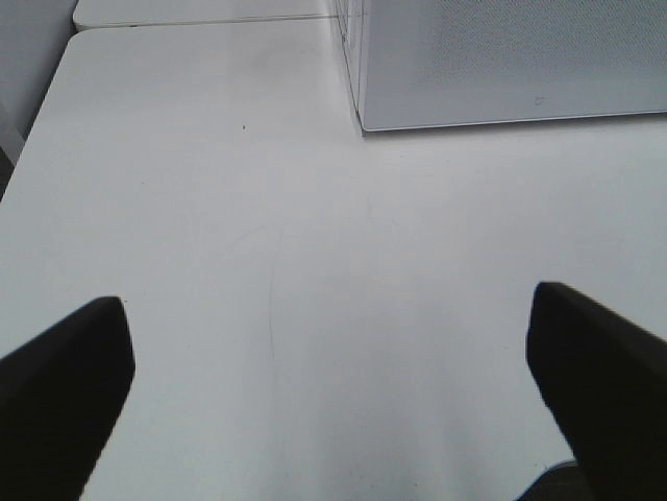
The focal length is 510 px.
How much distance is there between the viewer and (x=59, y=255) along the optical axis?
43.8 cm

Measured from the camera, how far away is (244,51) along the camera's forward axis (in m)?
0.64

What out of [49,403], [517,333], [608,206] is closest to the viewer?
[49,403]

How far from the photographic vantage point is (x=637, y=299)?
40.6 centimetres

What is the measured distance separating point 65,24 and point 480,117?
1.788 feet

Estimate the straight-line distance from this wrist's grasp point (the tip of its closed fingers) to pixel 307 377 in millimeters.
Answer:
256

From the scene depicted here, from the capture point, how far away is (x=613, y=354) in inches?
3.51

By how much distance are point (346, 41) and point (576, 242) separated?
0.34 meters

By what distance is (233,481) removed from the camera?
321mm

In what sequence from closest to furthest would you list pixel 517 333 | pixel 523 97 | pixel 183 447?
pixel 183 447 → pixel 517 333 → pixel 523 97

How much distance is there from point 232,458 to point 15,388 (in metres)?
0.28

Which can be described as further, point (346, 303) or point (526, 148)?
point (526, 148)

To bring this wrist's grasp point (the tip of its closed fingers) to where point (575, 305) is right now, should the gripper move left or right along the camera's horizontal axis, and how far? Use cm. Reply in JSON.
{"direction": "right", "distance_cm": 4.9}

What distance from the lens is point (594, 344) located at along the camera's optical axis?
0.10 meters

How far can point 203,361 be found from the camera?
374mm

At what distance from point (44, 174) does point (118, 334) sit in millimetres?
456

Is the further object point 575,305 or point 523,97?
point 523,97

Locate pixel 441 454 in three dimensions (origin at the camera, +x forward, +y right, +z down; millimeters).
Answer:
(332, 70, 145)

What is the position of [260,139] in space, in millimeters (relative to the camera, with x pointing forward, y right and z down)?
(535, -74, -92)

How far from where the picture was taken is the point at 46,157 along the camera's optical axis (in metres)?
0.52

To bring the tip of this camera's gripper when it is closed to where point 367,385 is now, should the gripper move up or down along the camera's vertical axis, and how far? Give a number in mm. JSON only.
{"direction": "down", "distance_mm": 79}

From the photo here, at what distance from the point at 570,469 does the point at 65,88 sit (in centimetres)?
61.4

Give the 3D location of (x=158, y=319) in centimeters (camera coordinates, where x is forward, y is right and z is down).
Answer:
(39.7, -13.2, 7.1)

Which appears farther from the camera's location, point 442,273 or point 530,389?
point 442,273

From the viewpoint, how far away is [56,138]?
538 mm

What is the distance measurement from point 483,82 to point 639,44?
144mm

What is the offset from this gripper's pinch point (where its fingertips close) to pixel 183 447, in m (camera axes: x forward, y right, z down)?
(0.215, -0.095, 0.110)
